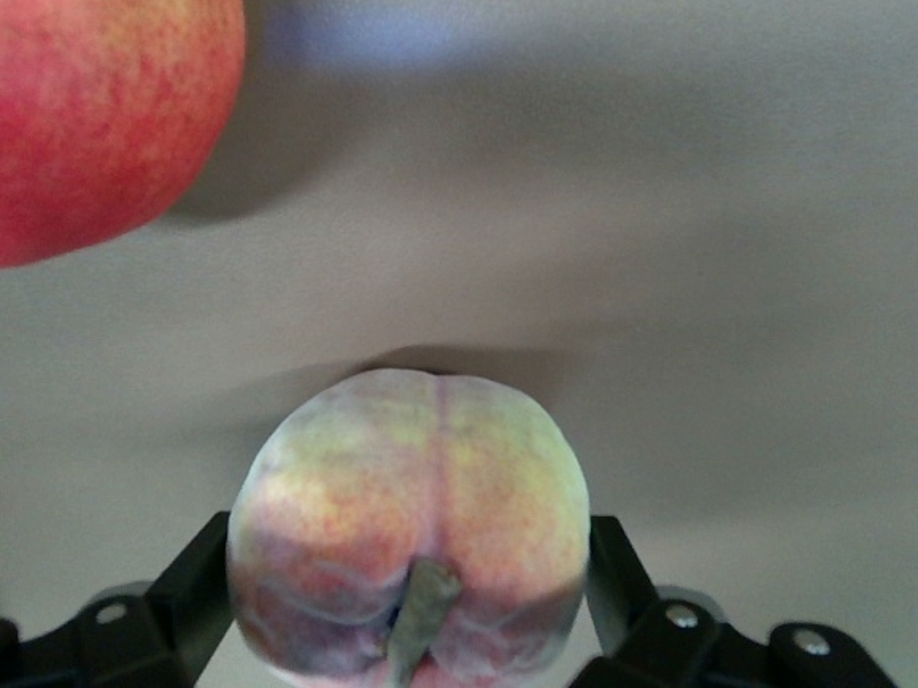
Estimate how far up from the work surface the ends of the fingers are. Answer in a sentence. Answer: The tips are 1.5 cm up.
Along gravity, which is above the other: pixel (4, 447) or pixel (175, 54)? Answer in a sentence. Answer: Pixel (175, 54) is higher.
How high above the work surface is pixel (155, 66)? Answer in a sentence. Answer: Its height is 5.1 cm.
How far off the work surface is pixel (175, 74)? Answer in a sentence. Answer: Its height is 4.8 cm.
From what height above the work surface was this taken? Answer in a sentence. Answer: The camera is at 14.1 cm.
